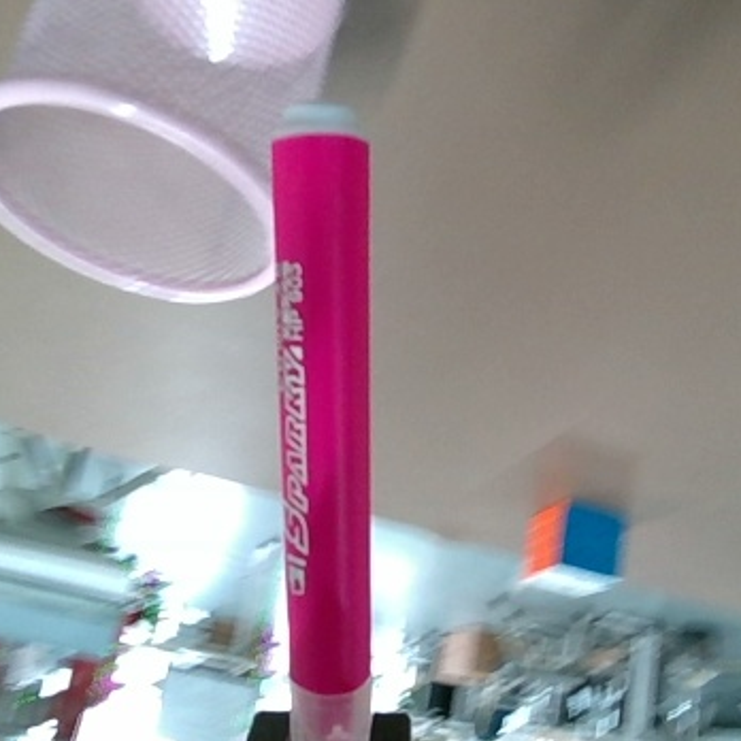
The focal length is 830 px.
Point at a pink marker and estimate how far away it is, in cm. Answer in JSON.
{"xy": [320, 156], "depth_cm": 11.5}
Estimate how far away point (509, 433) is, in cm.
57.0
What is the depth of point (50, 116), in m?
0.242
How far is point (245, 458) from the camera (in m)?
0.741
